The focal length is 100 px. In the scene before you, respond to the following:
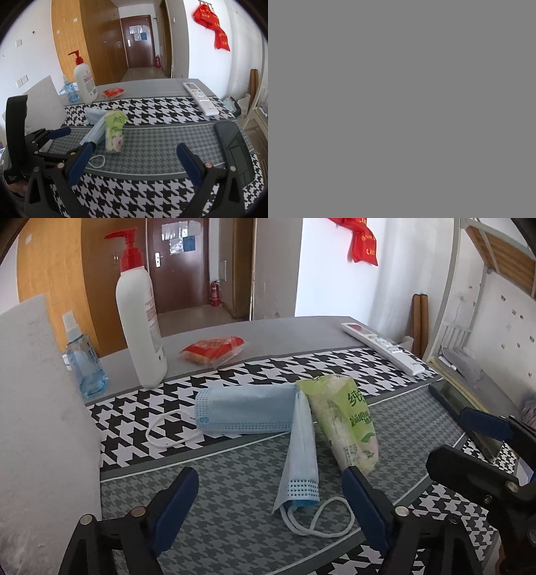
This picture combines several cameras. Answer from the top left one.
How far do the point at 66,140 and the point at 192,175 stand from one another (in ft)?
0.910

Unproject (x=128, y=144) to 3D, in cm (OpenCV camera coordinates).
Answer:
(-1.1, 5.9, 19.5)

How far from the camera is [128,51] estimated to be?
3176 millimetres

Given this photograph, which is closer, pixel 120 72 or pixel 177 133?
pixel 177 133

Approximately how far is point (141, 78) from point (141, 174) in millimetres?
2646

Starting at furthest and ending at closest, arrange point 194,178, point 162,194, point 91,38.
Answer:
point 91,38 > point 162,194 > point 194,178

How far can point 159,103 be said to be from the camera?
0.288 m

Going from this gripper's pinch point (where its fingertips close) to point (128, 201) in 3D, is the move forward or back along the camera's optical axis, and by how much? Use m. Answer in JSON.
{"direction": "back", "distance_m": 0.019}

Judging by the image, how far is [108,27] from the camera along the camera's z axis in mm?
1616

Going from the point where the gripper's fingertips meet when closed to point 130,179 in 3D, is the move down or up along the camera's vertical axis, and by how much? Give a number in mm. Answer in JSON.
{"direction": "down", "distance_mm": 68}

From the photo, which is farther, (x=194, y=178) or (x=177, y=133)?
(x=177, y=133)

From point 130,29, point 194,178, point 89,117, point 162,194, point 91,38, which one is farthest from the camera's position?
point 130,29

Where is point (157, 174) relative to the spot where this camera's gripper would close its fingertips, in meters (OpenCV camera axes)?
(0.036, 0.059, 0.011)

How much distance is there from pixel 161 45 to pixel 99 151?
3284 mm

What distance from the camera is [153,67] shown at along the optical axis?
3.393 meters

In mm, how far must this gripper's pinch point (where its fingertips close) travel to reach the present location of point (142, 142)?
70

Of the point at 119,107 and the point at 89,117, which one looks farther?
the point at 119,107

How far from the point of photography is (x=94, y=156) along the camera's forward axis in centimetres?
17.8

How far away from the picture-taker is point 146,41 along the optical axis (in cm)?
288.1

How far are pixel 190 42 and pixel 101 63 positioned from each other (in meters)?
1.376

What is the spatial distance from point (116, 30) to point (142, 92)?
2.943 metres

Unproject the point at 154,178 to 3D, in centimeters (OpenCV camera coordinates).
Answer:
(3.1, 10.0, 13.6)

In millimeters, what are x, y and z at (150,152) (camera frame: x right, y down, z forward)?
(30, 69, 175)

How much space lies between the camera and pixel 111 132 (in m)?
0.171

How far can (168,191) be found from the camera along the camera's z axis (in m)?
0.113

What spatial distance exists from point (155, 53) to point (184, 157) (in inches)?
149.74

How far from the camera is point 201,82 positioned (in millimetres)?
375
